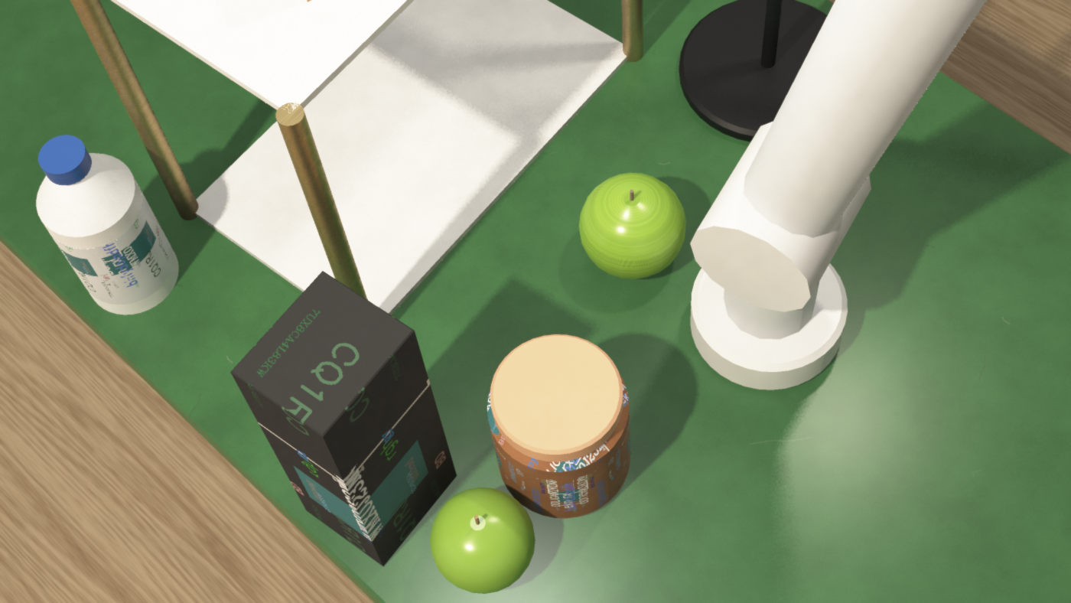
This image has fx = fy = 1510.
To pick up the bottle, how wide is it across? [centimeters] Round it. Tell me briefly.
The bottle has a width of 6 cm.

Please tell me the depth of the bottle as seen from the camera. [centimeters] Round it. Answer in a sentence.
The distance from the camera to the bottle comes out to 98 cm.

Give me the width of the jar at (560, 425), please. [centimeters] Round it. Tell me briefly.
The estimated width of the jar at (560, 425) is 8 cm.

